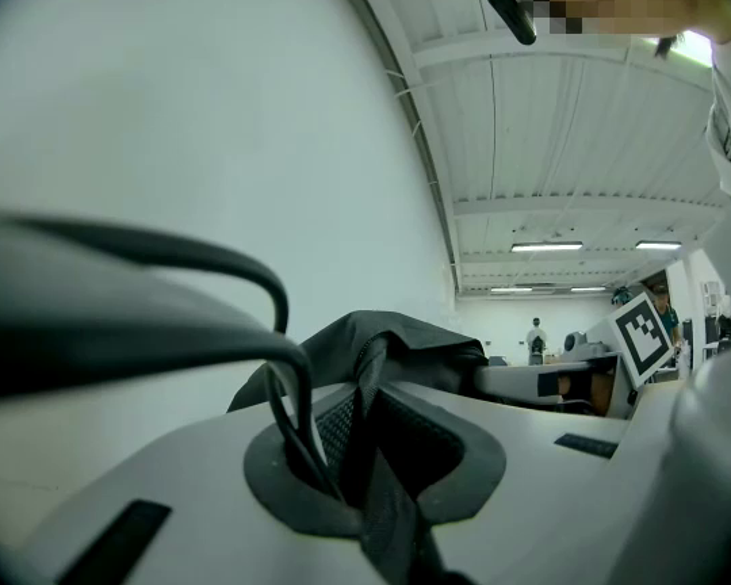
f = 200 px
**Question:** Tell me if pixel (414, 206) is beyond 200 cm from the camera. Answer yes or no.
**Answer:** No

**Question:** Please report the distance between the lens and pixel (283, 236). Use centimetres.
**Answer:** 32.5 cm

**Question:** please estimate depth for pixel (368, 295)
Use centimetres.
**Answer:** 62.4 cm

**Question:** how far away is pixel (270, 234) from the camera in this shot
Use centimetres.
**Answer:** 29.9 cm

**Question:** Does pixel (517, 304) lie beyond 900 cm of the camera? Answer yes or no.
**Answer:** No

